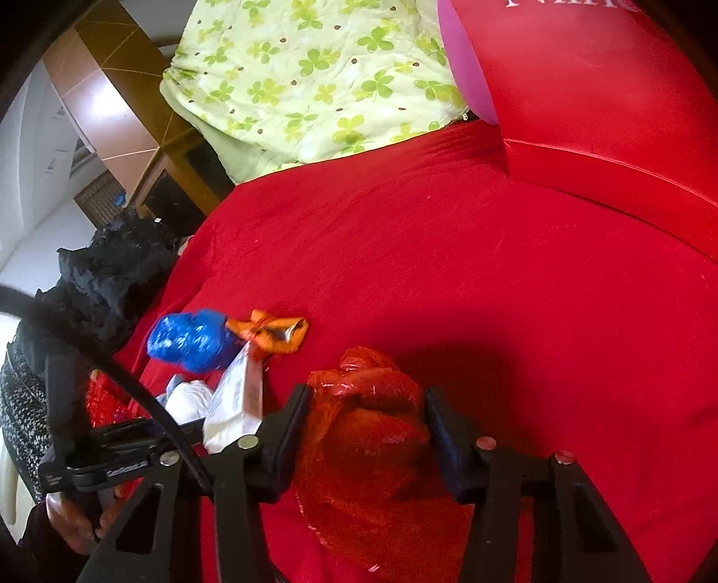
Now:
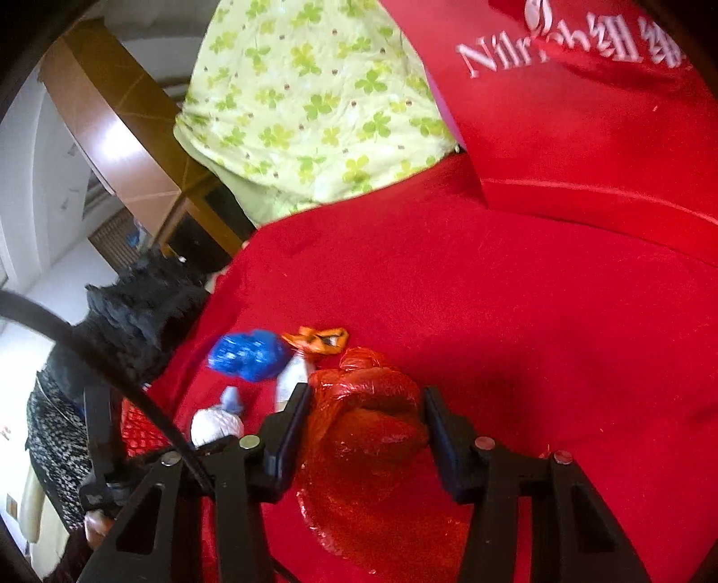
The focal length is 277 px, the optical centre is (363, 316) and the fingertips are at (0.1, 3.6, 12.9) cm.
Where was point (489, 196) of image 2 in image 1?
[512, 161]
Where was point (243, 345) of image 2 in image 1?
[184, 330]
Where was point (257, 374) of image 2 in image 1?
[201, 365]
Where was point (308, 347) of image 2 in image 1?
[255, 339]
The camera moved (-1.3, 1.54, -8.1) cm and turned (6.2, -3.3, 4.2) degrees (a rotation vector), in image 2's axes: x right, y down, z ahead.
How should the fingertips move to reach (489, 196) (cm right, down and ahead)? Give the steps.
Same point in image 1: (512, 161)
Lens distortion: too large to triangulate
Estimated depth ~ 27.1 cm
Right of the camera ~ 14.4 cm
Down from the camera ~ -13.8 cm
From the fingertips = (right, down, depth) - fingertips = (14.4, -13.8, 27.1) - (0.1, 3.6, 12.9) = (14.3, -17.4, 14.2) cm
If I closed now, would that point be between the fingertips? no
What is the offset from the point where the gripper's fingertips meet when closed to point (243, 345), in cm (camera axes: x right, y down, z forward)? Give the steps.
Same point in image 1: (184, 330)
Lens distortion: too large to triangulate
Estimated depth ~ 31.8 cm
Right of the camera ~ -14.8 cm
Down from the camera ~ 3.6 cm
From the fingertips = (right, down, depth) - fingertips = (-14.8, 3.6, 31.8) - (0.1, 3.6, 12.9) = (-14.9, 0.0, 18.9) cm
If I closed now, would that point be between the fingertips? no
